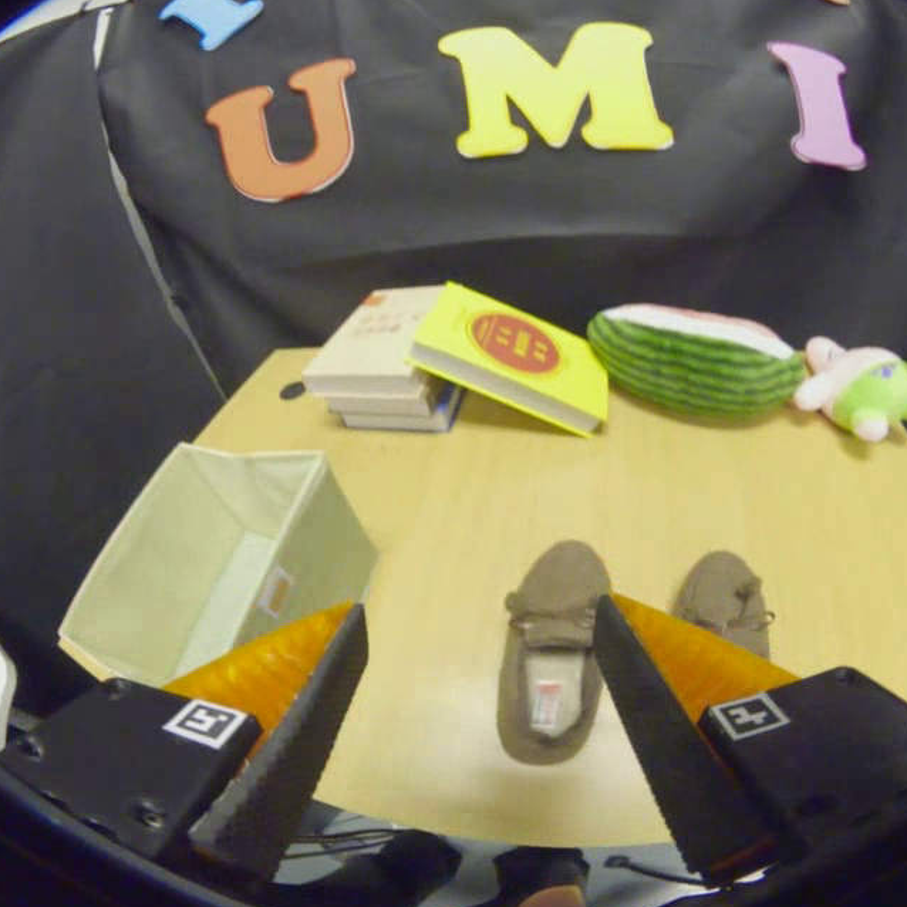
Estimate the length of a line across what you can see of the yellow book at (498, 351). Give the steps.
True size ≈ 27.1 cm
Edges: (423, 319), (606, 398)
Size in the image = √((606 - 423)² + (398 - 319)²) = 199 px
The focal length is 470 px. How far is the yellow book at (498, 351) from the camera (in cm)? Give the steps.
Depth = focal length × true size / size in the image = 470 × 27.1 / 199 = 64.0 cm
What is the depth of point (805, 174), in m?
0.52
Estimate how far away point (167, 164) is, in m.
0.69
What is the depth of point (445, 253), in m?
0.79
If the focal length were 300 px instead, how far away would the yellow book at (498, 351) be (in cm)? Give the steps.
Depth = focal length × true size / size in the image = 300 × 27.1 / 199 = 40.9 cm
